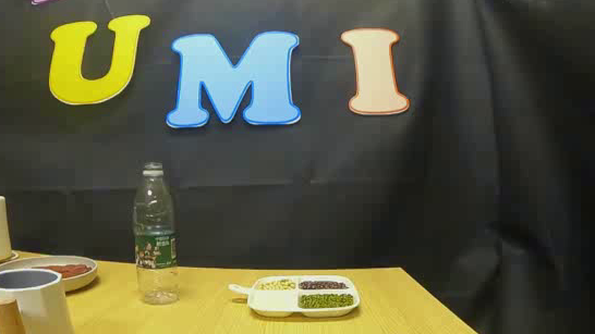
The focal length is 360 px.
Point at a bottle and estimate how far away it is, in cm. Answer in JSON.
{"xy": [154, 209], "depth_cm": 47.2}
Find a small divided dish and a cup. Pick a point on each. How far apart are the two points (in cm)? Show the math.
Small divided dish: at (270, 301), depth ≈ 44.1 cm
Cup: at (23, 291), depth ≈ 20.2 cm
Difference in the image plane ≈ 18.2 cm
Depth difference = 44.1 − 20.2 = 23.9 cm
Distance = √(difference in the image plane² + depth difference²) = √(18.2² + 23.9²) = 30.0 cm
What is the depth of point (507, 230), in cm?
84.0
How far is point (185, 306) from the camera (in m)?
0.457
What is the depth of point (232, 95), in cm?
86.4
